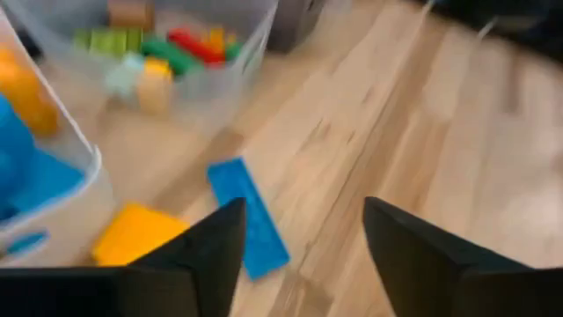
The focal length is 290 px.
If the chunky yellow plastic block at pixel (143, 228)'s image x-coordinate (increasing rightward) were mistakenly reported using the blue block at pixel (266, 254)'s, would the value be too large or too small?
too large

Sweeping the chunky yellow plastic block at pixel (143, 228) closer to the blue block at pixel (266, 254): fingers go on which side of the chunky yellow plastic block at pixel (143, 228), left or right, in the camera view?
left

